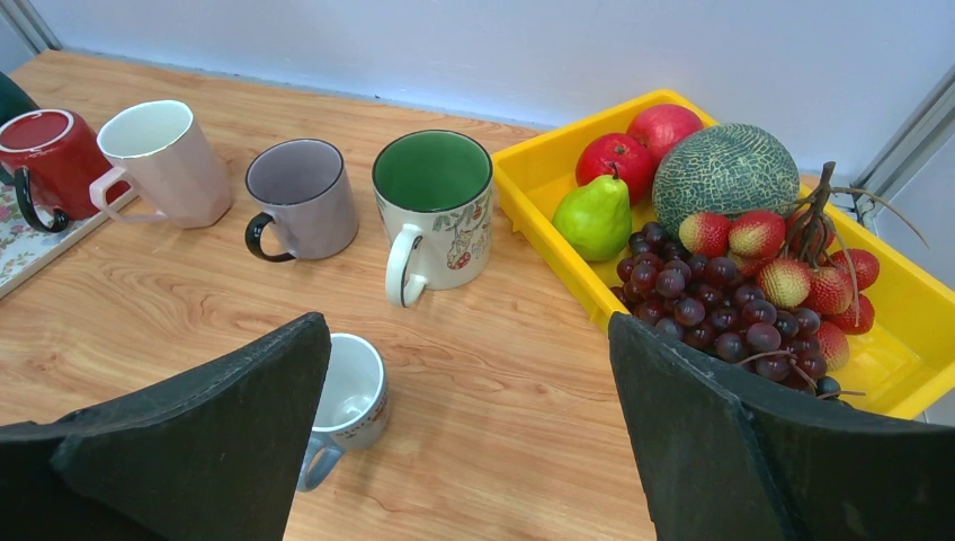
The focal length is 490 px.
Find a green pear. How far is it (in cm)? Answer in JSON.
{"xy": [591, 216], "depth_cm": 43.0}
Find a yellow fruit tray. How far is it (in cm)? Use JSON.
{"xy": [900, 366], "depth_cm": 40.7}
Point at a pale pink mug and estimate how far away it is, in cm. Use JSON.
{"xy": [187, 163], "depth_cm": 45.0}
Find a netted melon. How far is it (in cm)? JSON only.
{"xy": [728, 171], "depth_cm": 39.3}
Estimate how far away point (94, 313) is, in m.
0.455
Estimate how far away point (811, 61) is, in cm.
49.0
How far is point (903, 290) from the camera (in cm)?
39.9
